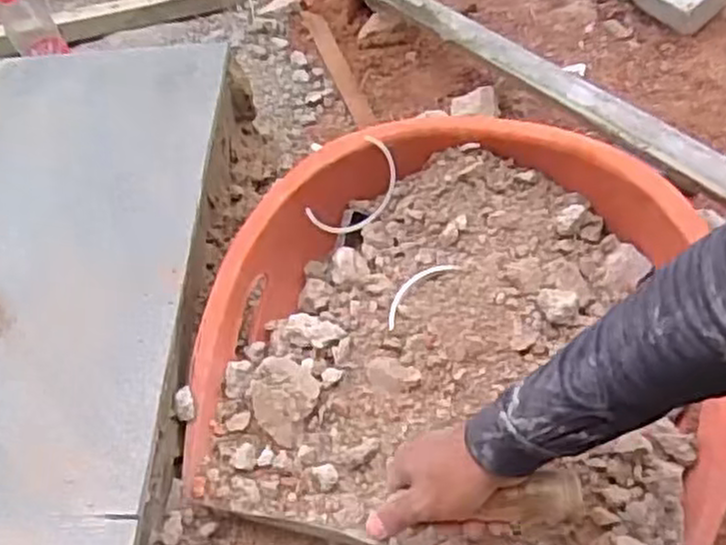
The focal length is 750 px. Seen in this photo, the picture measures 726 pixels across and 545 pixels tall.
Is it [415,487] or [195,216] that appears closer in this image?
[415,487]

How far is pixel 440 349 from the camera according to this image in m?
0.636

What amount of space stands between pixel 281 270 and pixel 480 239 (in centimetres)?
19.4

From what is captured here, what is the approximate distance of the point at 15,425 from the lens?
628mm

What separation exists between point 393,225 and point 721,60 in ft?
2.071

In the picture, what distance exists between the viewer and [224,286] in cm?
69.1

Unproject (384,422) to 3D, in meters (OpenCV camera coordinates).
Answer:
(0.018, 0.128, 0.635)

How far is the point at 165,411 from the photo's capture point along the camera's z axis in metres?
0.636

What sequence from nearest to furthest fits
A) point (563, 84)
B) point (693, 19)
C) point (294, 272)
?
point (294, 272)
point (563, 84)
point (693, 19)

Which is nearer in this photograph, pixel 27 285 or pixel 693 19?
pixel 27 285

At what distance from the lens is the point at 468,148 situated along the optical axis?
0.693 m

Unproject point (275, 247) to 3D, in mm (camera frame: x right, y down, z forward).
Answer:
(-84, -24, 712)

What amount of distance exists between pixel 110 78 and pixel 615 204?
0.585m

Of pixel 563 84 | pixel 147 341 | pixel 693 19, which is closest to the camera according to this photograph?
pixel 147 341

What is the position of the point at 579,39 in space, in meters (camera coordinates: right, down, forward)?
(0.327, -0.352, 1.155)

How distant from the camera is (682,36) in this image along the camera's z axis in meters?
1.119

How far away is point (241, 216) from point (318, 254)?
0.663 ft

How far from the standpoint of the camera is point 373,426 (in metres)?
0.638

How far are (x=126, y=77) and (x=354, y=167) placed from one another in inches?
13.66

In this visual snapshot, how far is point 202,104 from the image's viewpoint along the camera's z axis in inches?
33.81

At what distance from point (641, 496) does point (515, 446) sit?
0.504ft

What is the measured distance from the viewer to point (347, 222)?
73.3 cm

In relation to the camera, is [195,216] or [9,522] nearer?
[9,522]
